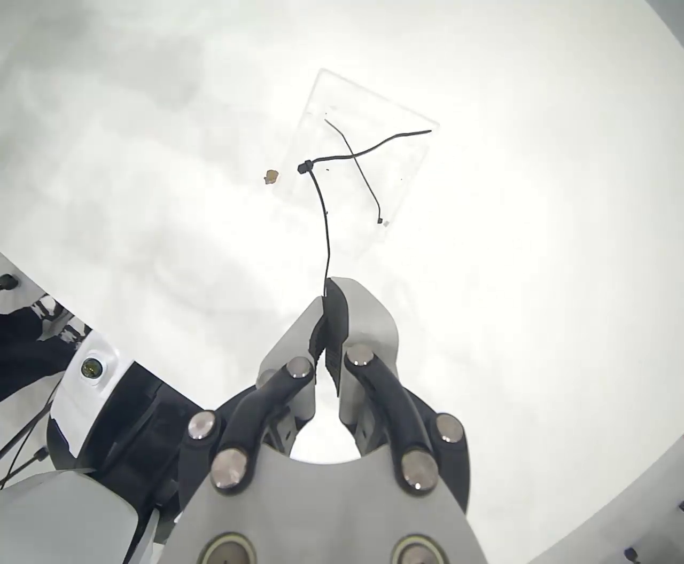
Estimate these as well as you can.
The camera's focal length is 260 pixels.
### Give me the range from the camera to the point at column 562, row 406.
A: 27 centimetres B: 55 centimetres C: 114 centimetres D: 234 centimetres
A

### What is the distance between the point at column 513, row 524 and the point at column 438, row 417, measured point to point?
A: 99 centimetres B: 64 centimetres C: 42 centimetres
C

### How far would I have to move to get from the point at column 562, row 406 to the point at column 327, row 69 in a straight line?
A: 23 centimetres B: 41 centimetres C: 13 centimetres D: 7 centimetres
B

